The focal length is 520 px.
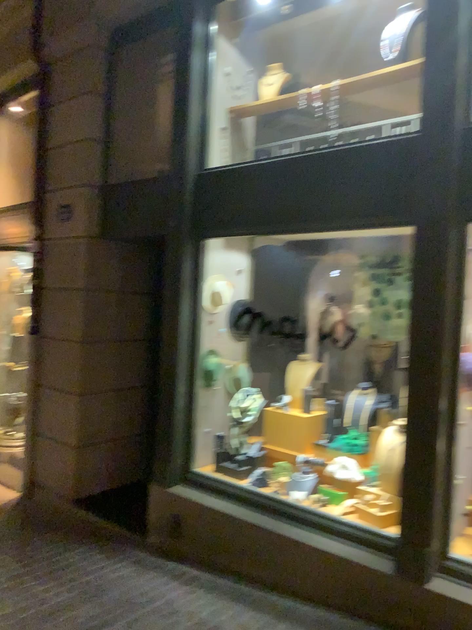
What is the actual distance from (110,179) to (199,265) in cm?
135

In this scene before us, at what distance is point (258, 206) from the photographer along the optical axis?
3.65 m

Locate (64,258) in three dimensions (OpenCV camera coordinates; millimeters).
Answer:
(-1569, -455, 4801)

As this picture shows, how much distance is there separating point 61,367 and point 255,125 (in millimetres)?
2778

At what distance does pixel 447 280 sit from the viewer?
2746 mm

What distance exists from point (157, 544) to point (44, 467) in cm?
162

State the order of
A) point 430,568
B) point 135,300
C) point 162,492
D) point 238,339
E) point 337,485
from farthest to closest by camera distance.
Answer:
point 135,300
point 238,339
point 162,492
point 337,485
point 430,568

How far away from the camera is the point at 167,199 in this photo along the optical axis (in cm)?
418

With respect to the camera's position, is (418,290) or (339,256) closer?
(418,290)

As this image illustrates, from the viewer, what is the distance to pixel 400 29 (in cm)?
336

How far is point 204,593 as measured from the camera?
321cm

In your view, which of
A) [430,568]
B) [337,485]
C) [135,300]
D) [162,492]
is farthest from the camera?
[135,300]

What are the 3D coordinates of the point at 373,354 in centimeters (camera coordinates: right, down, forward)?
(118, 39, 447)

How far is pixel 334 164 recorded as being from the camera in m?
3.28

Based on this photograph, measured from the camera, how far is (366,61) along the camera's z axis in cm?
361

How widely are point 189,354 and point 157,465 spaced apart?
2.97 feet

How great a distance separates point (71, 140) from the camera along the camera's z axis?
4.77 meters

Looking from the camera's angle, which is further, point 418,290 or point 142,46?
point 142,46

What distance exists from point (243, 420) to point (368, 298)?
1.54 m

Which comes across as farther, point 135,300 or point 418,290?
point 135,300

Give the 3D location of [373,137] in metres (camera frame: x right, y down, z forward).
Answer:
(0.82, -1.01, 3.12)

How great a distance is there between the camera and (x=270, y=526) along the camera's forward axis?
3.35m

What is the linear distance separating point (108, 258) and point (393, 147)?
2.76m
